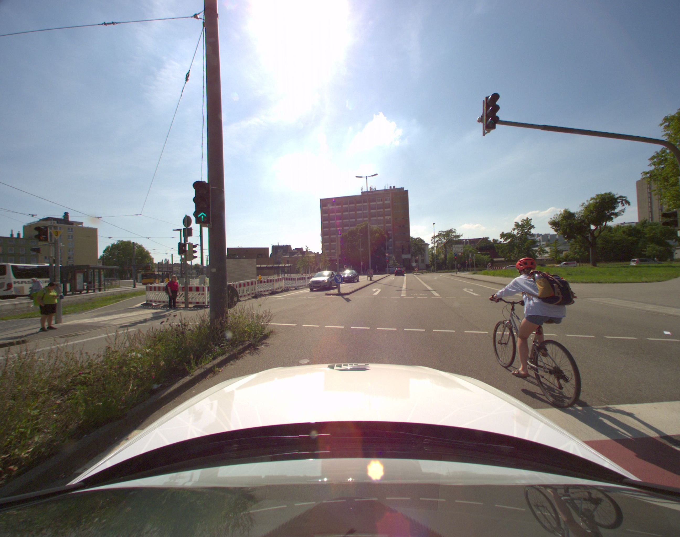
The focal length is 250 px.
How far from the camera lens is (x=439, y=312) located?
862 cm

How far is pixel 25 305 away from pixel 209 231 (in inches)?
844

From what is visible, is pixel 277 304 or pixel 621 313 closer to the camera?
pixel 621 313

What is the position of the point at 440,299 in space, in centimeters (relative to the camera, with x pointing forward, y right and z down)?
(1191, 450, 152)

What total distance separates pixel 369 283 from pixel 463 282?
29.4 feet

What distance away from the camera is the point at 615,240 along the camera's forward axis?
75.3 m

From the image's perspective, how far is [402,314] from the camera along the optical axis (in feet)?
27.9

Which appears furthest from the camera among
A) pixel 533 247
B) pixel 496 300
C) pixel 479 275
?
pixel 533 247

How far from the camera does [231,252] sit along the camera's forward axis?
56794 mm

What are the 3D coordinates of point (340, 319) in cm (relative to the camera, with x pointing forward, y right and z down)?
(778, -14, 158)

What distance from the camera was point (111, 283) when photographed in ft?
172

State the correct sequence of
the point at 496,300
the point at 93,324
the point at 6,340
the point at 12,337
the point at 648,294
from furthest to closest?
1. the point at 648,294
2. the point at 93,324
3. the point at 12,337
4. the point at 6,340
5. the point at 496,300

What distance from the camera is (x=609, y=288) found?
13.6 m

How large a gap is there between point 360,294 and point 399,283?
1201cm

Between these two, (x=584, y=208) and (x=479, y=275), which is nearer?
(x=479, y=275)

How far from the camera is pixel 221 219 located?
5298mm

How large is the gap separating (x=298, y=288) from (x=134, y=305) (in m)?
11.8

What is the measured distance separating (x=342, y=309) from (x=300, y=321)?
2519 millimetres

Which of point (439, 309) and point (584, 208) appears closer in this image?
point (439, 309)

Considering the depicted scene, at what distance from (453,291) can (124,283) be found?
259 feet

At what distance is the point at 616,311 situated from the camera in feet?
26.9

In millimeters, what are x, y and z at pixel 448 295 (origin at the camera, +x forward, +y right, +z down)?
(13594, 5522, 1515)

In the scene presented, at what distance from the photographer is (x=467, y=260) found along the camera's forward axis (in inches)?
3027
